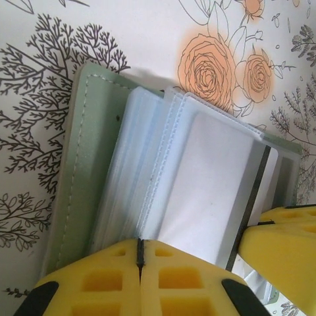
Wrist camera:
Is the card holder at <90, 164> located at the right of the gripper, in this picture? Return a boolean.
False

